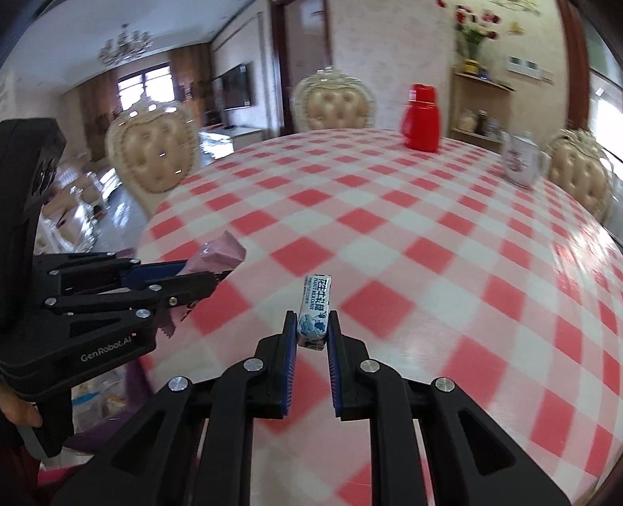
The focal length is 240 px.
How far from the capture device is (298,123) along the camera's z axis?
1311 mm

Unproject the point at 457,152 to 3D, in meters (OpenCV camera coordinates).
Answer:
(0.540, -0.374, 0.728)

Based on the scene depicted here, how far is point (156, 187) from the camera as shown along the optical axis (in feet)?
3.190

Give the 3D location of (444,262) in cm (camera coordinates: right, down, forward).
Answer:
(16.2, 1.1, 26.4)

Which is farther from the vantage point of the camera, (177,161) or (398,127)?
(398,127)

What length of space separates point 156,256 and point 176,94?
536.7 cm

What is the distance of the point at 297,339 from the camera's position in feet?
0.347

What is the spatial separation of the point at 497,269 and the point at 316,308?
0.905 feet

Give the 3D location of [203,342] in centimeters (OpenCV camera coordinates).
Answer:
(-9.8, 8.0, 19.3)

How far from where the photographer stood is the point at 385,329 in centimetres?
19.9

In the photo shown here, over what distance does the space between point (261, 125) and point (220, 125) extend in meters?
1.698

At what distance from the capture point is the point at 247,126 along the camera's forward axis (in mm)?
3373

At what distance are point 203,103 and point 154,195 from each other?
4.532m

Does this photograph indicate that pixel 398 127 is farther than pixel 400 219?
Yes

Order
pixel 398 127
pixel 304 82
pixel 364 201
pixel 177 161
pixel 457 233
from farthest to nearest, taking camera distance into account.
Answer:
pixel 398 127, pixel 304 82, pixel 177 161, pixel 364 201, pixel 457 233

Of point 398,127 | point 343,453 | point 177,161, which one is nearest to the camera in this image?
point 343,453

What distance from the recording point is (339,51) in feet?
4.699

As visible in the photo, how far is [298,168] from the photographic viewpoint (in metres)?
0.549

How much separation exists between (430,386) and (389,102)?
1.746 metres

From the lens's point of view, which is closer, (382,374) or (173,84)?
(382,374)

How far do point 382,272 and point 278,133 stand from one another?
2.949m

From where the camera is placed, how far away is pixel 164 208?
43.1 cm

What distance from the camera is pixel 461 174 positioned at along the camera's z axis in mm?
535
